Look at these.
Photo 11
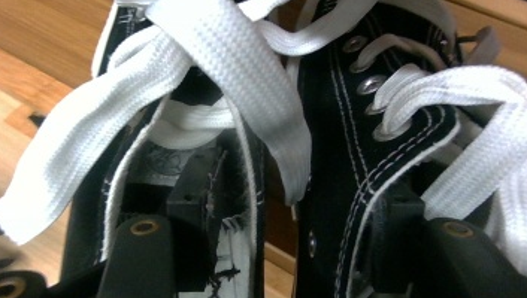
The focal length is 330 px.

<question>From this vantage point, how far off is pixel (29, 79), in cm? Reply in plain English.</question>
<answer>That's 17.5 centimetres.</answer>
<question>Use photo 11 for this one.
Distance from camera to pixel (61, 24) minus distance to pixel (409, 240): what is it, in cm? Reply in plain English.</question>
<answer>It's 12.4 centimetres farther away.</answer>
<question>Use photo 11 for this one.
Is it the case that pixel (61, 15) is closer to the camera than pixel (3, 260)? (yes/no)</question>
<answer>Yes</answer>
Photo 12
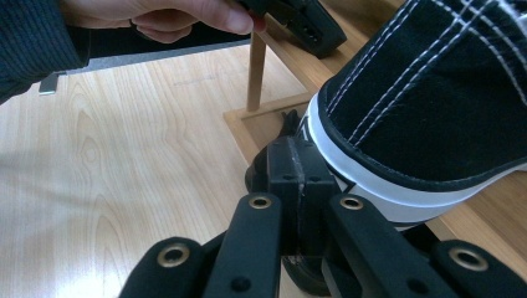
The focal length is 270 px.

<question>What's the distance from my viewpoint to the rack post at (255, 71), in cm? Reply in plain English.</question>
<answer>Close to 35.6 centimetres.</answer>
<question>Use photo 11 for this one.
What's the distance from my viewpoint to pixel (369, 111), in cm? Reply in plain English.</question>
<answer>About 11.5 centimetres from the camera.</answer>
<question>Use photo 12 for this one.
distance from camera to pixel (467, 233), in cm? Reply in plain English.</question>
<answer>Looks like 12.0 centimetres.</answer>
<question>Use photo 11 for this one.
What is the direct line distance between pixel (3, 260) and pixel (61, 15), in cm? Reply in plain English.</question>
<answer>Close to 25.6 centimetres.</answer>
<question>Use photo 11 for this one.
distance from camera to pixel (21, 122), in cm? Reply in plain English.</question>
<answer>Around 36.4 centimetres.</answer>
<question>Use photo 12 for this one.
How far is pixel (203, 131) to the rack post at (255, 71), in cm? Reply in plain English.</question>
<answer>~11.5 centimetres</answer>
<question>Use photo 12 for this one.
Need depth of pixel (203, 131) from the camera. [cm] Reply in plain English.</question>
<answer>39.4 centimetres or so.</answer>
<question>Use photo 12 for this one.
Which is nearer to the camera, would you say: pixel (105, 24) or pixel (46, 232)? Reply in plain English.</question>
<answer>Pixel (105, 24) is nearer.</answer>
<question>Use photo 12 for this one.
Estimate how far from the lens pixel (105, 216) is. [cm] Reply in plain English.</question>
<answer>I'd say 29.9 centimetres.</answer>
